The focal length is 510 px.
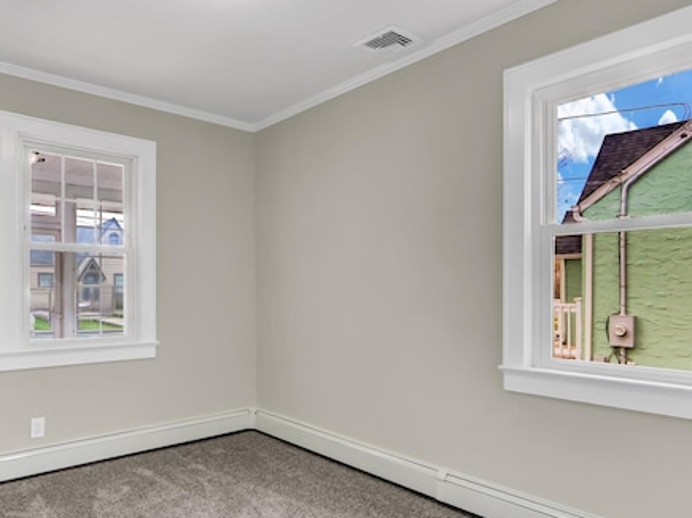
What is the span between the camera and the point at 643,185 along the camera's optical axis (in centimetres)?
235

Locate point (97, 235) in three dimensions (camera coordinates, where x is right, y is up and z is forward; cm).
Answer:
(-177, 16, 351)

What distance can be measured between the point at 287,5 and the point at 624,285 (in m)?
2.05

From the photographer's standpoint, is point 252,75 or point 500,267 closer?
point 500,267

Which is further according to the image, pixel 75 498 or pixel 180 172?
pixel 180 172

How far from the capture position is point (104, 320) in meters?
3.52

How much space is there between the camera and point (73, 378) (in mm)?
3260

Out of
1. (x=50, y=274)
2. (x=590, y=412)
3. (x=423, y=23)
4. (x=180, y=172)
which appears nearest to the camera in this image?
(x=590, y=412)

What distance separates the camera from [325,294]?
3656mm

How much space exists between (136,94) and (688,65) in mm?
3212

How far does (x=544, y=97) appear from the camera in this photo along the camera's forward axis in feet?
8.62

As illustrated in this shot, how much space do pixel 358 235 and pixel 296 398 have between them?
137 cm

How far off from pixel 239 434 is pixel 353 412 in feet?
3.86

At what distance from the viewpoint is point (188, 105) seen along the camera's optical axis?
12.7ft

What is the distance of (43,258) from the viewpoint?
324 cm

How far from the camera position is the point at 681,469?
82.2 inches

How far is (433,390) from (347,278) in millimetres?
963

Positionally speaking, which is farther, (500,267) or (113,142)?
(113,142)

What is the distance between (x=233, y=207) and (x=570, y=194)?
8.50 ft

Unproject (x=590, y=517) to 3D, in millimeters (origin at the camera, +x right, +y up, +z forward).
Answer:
(1081, -1152, 2294)

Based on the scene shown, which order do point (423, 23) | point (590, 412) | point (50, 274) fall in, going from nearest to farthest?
1. point (590, 412)
2. point (423, 23)
3. point (50, 274)

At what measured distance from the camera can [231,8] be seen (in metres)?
2.55

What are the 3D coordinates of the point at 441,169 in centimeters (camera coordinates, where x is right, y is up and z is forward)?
(53, 50, 296)
